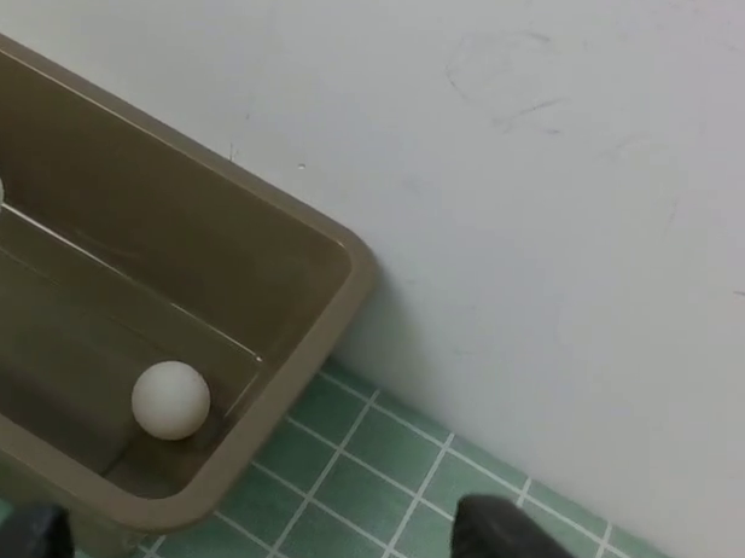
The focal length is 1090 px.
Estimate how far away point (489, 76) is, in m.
0.505
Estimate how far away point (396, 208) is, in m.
0.571
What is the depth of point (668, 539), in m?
0.605
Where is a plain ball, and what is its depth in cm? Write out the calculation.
Position in the image: (170, 395)
Edges: (170, 361), (170, 440)
Span in pixels = 440 - 361 = 79 px
Physical span ~ 4.0 cm
Depth = focal length * physical span / span in pixels = 1090 * 4.0 / 79 = 55.2 cm
